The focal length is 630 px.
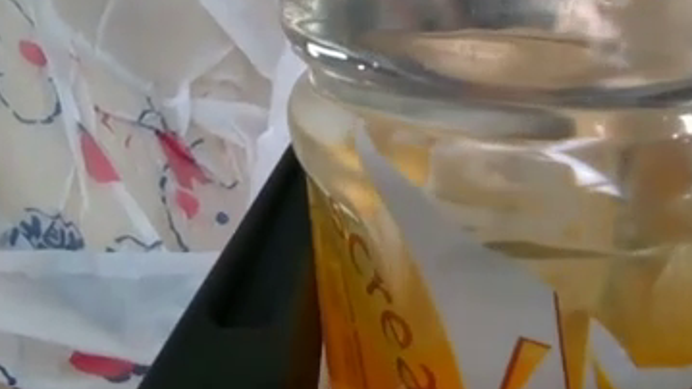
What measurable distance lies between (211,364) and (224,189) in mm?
317

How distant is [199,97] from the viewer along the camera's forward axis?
40.6 centimetres

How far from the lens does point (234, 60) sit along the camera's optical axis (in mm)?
428

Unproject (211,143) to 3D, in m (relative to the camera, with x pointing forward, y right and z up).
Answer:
(0.401, -0.081, 0.032)

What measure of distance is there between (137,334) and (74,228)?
0.184ft

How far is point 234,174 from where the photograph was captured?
0.400 meters

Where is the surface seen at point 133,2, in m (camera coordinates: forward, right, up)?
(0.387, -0.123, 0.114)

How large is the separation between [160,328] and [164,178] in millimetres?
119

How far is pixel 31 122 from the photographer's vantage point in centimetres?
27.4

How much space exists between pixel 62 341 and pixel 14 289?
2.1 centimetres

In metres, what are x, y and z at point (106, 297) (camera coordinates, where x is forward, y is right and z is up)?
(0.232, -0.081, -0.035)

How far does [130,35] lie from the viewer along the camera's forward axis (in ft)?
1.237

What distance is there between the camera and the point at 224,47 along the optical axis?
16.75 inches

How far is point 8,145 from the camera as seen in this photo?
0.838ft

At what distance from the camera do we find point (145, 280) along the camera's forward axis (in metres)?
0.249

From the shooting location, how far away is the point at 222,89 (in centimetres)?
42.0
